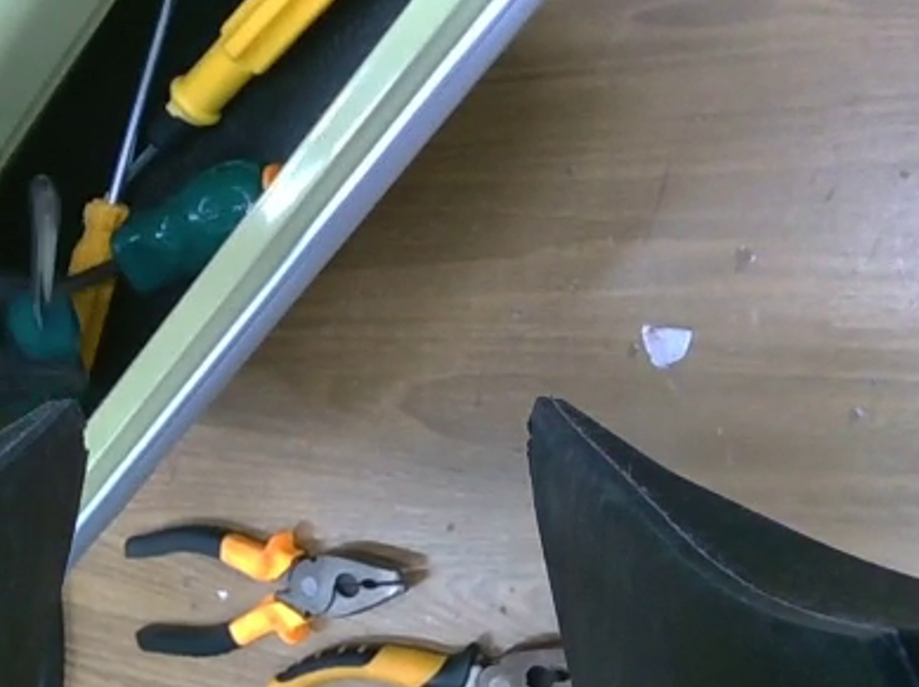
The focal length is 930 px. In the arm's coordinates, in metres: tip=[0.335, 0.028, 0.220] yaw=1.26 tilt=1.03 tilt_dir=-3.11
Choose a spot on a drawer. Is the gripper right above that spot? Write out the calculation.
Drawer: at (386, 64)
Spot straight below the gripper: (614, 386)
Offset right in the picture: about -0.017 m
Offset up in the picture: about 0.081 m
Picture right, in the arm's axes = (cos(yaw), sin(yaw)) = (cos(1.26), sin(1.26)) = (0.306, 0.952)
Picture up, in the arm's axes = (-sin(yaw), cos(yaw)) = (-0.952, 0.306)
Move = offset right * picture right + offset up * picture up = -0.017 * (0.306, 0.952) + 0.081 * (-0.952, 0.306) = (-0.082, 0.009) m
Target = tip + move = (0.335, 0.028) + (-0.082, 0.009) = (0.253, 0.037) m
Distance to move = sqrt((-0.082)^2 + 0.009^2) = 0.082 m
Lined up (within 0.02 m)? 0.082 >= 0.02, so no
